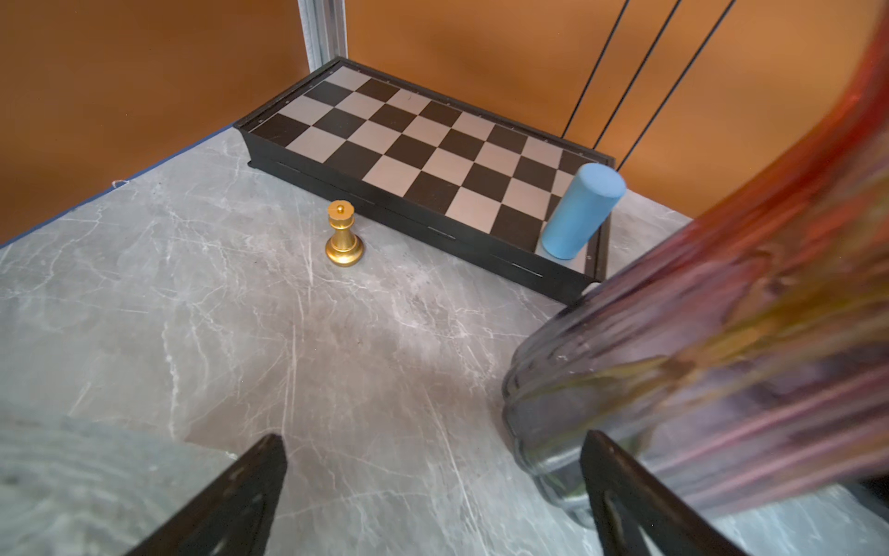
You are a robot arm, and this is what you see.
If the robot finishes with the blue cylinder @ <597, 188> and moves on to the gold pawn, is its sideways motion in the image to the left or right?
left
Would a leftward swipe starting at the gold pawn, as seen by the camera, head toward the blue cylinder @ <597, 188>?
no
